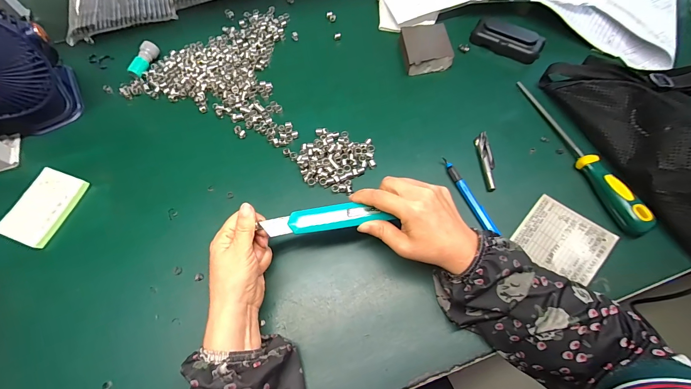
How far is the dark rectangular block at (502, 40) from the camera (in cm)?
47.9
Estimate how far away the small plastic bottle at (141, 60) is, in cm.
49.2
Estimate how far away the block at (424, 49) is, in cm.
48.3
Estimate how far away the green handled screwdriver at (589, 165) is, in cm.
39.6
